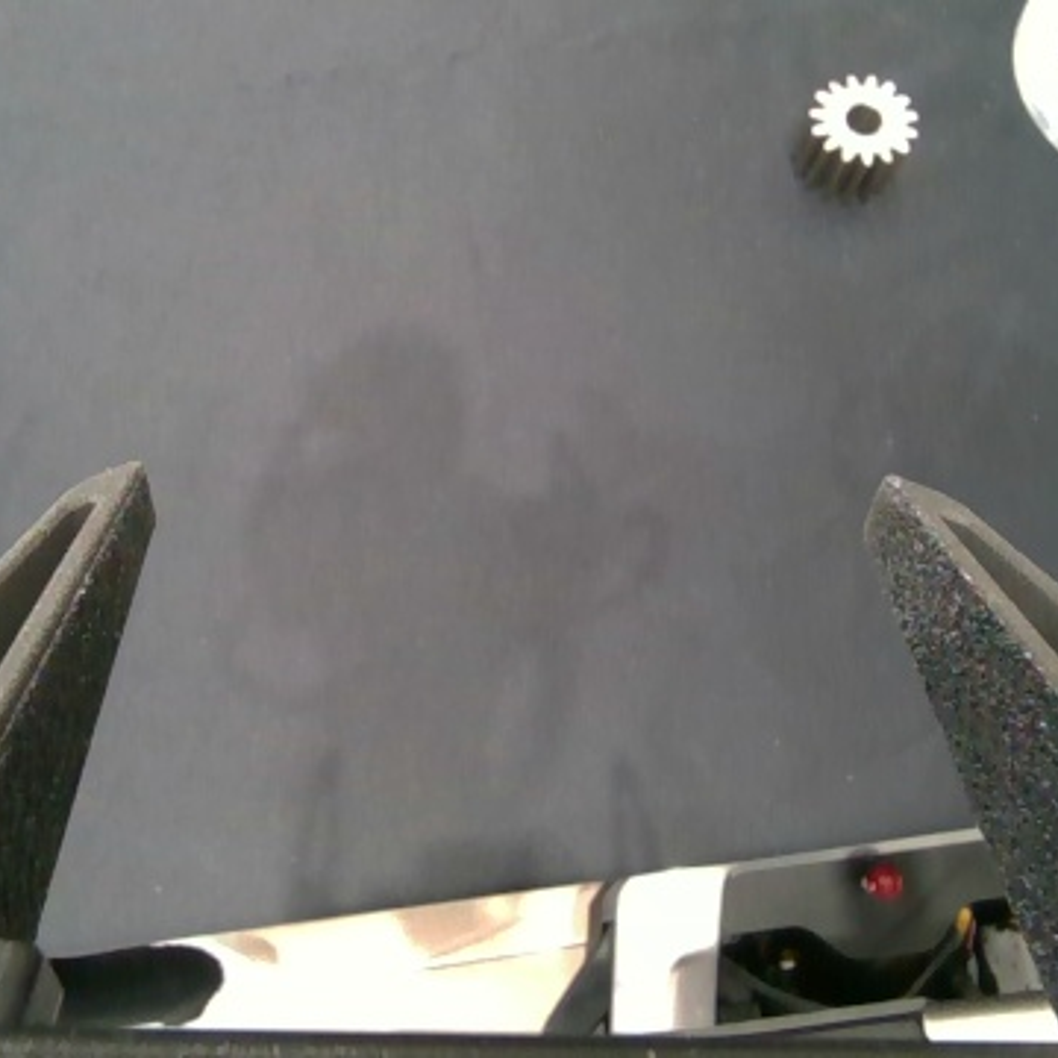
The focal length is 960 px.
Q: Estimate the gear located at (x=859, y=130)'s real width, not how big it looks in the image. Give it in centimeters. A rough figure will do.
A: Around 4 centimeters.
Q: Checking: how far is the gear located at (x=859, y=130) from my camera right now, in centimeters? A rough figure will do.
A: Around 39 centimeters.
